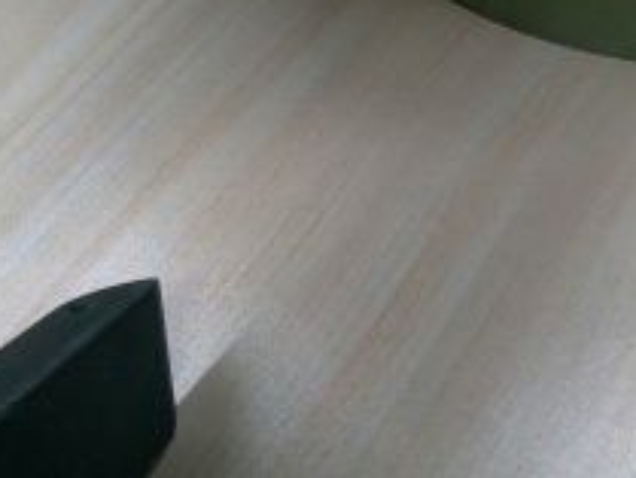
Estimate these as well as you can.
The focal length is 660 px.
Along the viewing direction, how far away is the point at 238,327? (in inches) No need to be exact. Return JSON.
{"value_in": 4}
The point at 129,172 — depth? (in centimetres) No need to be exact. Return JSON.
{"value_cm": 13}
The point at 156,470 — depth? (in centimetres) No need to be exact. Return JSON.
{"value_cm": 10}
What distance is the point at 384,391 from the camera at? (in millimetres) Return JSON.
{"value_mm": 101}
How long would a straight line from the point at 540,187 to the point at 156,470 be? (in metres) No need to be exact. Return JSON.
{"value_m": 0.08}
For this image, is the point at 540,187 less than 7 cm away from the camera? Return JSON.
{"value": false}
